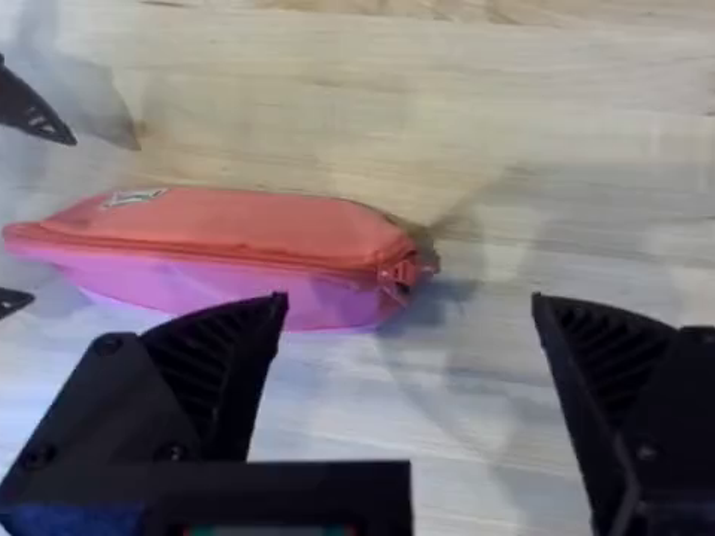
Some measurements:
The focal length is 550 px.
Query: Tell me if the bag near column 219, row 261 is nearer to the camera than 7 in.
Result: No.
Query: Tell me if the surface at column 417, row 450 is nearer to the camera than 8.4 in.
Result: No.
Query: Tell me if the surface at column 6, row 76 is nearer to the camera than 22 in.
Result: Yes.
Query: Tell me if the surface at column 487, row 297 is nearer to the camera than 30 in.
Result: Yes.
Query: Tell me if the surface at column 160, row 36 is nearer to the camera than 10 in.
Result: No.
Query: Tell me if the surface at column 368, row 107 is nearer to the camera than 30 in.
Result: Yes.
